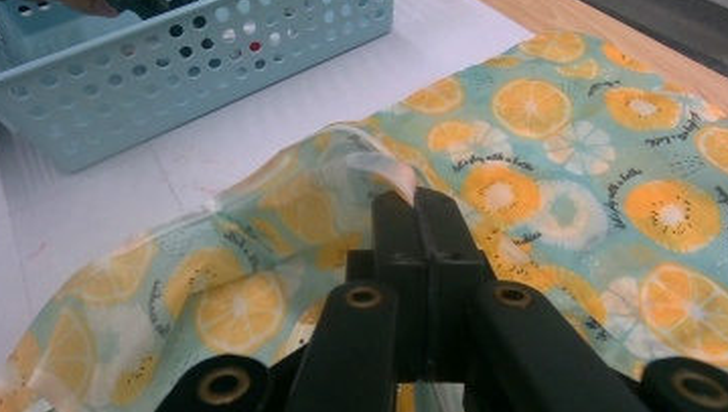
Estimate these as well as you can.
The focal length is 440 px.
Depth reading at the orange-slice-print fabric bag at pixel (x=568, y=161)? 27 centimeters.
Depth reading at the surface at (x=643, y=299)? 22 centimeters.
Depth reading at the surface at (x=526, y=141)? 28 centimeters.
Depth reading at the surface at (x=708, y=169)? 25 centimeters.
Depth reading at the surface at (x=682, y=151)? 26 centimeters.
